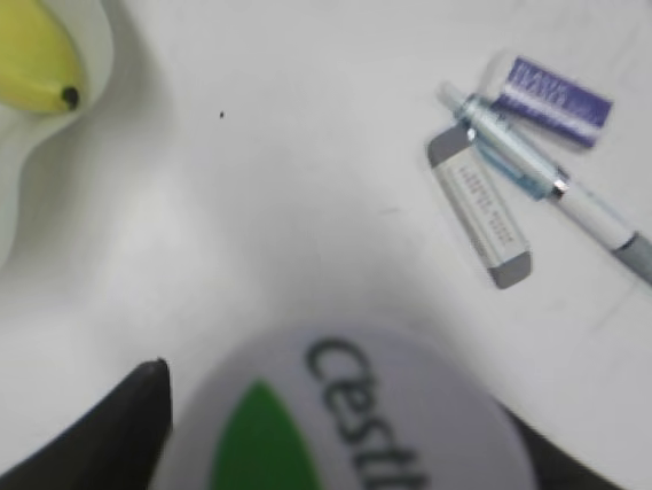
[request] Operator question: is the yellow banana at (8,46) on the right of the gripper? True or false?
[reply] False
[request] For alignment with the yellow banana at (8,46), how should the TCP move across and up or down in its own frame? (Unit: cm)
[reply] Left by 8.4 cm, then up by 7.3 cm
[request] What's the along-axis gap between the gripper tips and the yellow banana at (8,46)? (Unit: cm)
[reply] 7.6 cm
